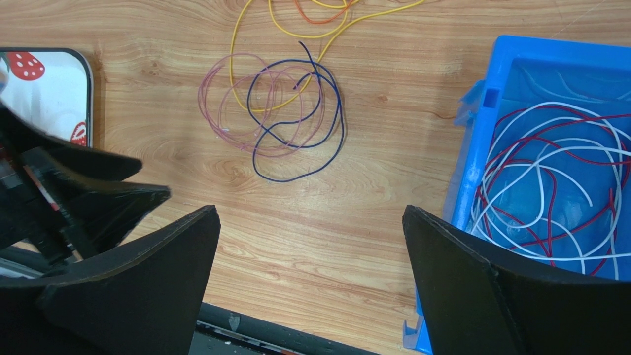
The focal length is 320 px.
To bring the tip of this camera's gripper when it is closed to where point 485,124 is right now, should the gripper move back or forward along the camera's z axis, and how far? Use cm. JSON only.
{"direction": "forward", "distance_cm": 3.8}

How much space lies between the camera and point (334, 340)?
34.2 cm

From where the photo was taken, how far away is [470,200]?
0.632 feet

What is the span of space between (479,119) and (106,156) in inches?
11.86

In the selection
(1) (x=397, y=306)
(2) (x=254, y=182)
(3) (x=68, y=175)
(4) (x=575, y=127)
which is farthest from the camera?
(2) (x=254, y=182)

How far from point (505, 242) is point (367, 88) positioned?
191mm

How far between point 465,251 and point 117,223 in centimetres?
26.1

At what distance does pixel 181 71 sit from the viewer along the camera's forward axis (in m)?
0.37

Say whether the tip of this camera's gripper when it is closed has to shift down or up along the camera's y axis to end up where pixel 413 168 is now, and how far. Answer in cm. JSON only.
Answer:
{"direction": "up", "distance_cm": 2.5}

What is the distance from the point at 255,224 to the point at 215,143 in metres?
0.10

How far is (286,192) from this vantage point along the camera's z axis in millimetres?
347

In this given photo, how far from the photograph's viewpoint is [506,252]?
0.286 ft

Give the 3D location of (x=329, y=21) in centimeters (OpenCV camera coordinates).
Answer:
(1.8, -15.7, 32.1)

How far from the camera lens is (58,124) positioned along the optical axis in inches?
16.93

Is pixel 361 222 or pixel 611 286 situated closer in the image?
pixel 611 286

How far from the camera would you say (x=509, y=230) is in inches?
11.11

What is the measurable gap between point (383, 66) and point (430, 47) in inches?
1.79

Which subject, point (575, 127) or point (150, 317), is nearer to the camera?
point (150, 317)

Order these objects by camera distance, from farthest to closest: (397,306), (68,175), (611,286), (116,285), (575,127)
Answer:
(397,306) → (575,127) → (68,175) → (116,285) → (611,286)

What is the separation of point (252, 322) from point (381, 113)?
0.29 metres

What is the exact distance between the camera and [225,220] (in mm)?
371

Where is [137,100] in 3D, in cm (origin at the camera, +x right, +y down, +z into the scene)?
(-21.8, -9.4, 39.5)

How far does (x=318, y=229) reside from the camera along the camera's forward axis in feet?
1.11

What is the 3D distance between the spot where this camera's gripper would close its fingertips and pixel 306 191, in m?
0.19

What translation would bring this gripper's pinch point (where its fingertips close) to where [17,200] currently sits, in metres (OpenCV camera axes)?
(-0.178, -0.002, 0.042)

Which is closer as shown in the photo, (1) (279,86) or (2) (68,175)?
(2) (68,175)

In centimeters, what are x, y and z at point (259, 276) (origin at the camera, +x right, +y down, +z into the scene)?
(-5.9, 11.4, 36.3)
